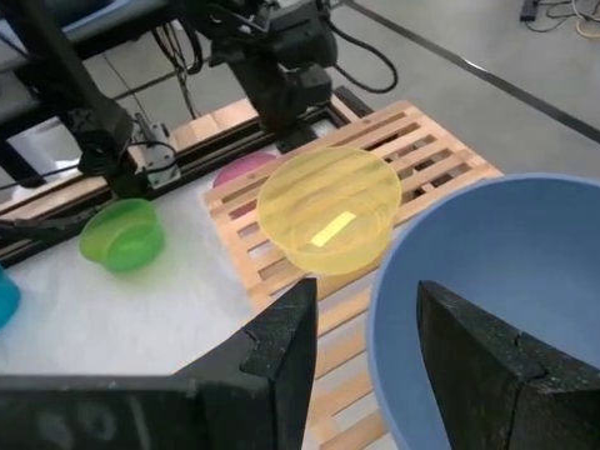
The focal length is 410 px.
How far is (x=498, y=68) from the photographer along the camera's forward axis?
2.163 metres

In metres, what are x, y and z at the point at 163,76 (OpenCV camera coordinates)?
(-0.878, -0.957, 2.692)

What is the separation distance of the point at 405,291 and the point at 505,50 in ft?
8.476

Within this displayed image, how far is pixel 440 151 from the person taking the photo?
40.0 cm

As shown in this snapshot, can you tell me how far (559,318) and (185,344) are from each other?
45.1cm

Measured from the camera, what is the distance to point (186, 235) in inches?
26.00

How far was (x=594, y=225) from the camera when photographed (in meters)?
0.181

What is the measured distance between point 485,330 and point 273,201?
0.289m

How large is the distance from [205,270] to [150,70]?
8.399ft

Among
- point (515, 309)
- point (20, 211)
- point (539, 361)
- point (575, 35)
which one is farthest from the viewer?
point (575, 35)

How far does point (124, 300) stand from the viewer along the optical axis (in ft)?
1.989

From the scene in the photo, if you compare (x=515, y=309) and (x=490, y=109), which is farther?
(x=490, y=109)

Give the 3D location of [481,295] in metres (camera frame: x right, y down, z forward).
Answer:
(0.097, 0.038, 0.209)

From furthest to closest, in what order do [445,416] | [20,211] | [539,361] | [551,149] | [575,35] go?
[575,35] → [551,149] → [20,211] → [445,416] → [539,361]

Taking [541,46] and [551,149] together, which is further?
[541,46]

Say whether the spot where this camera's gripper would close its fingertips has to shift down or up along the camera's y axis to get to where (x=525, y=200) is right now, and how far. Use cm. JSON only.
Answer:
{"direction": "up", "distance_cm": 3.1}

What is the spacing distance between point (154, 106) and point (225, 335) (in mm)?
2284

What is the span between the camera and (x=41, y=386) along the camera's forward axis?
3.6cm

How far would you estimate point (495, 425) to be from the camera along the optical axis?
0.206 ft

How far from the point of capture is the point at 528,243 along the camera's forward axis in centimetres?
20.0

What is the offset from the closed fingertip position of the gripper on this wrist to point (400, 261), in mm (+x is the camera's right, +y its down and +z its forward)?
(26, -2, 71)

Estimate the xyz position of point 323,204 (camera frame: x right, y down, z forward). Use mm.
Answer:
(22, -19, 378)

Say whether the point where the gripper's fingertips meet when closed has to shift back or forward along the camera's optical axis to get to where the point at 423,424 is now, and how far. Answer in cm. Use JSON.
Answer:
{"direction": "forward", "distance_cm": 5.7}

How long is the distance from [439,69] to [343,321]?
2325 millimetres

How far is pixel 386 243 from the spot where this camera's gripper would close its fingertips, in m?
0.232

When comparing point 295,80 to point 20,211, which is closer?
point 295,80

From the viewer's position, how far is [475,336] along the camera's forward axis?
69 mm
